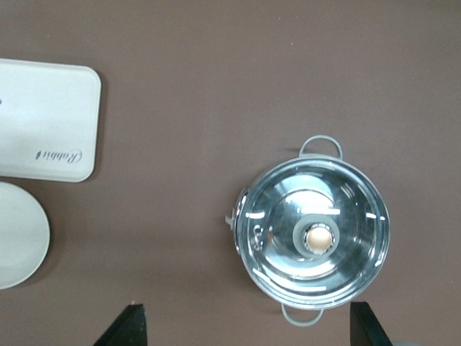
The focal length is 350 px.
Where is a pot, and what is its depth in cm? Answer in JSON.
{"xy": [314, 235], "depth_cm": 50.3}
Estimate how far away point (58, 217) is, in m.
0.663
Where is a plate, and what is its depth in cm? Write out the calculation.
Location: (10, 235)
Opposite edges: (16, 186), (16, 284)
Size in pixels = 284 − 186 = 98 px
Physical size ≈ 18.3 cm
Depth = focal length × physical size / size in pixels = 350 × 18.3 / 98 = 65.4 cm
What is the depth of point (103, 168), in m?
0.665
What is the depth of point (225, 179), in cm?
67.3
